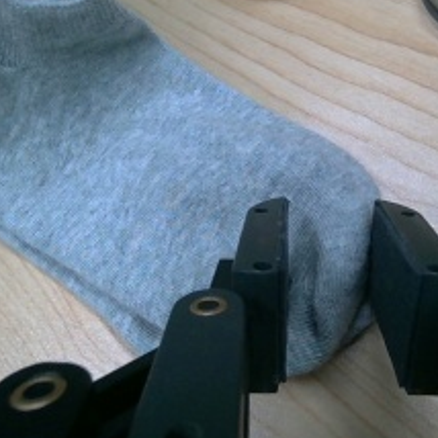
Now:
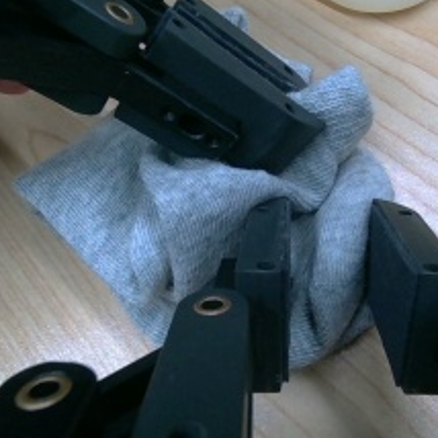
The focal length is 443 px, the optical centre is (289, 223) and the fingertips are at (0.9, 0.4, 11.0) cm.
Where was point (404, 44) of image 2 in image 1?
[291, 17]
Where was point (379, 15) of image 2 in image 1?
out of view
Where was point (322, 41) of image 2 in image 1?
[217, 23]
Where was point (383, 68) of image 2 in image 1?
[273, 41]
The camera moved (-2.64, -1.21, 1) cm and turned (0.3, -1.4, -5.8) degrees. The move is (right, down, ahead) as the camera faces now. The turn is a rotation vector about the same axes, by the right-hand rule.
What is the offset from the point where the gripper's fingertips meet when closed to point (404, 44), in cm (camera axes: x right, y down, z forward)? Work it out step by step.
Same point in image 1: (291, 17)
Lens distortion: small
Without the rotation = (291, 17) rotated by (-0.3, 1.4, 5.8) degrees = (322, 21)
Shift in x = 322 - 404 = -82 px
Pixels from centre = 322 - 289 = 33 px
Depth = (focal length * move right - pixels from centre * move ahead) / shift = (443 * (-2.64) - 33 * 1) / (-82) = (-1169.52 - 33) / (-82) = -1202.52 / (-82) = 14.7 cm
Right of the camera = (x - centre x) * depth / focal length = (404 - 289) * 14.7 / 443 = 3.8 cm
Down from the camera = (y - centre y) * depth / focal length = (44 - 223) * 14.7 / 443 = -5.9 cm
From the fingertips = (right, down, depth) - fingertips = (3.8, -5.9, 14.7) - (0.9, 0.4, 11.0) = (2.9, -6.3, 3.7) cm
Between the fingers? no
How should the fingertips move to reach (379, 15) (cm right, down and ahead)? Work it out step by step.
Same point in image 1: out of view, so can't triangulate
Estimated depth ≈ 15.4 cm
Right of the camera = (x - centre x) * depth / focal length = (379 - 289) * 15.4 / 443 = 3.1 cm
Down from the camera = (y - centre y) * depth / focal length = (15 - 223) * 15.4 / 443 = -7.2 cm
From the fingertips = (right, down, depth) - fingertips = (3.1, -7.2, 15.4) - (0.9, 0.4, 11.0) = (2.2, -7.6, 4.4) cm
Between the fingers? no
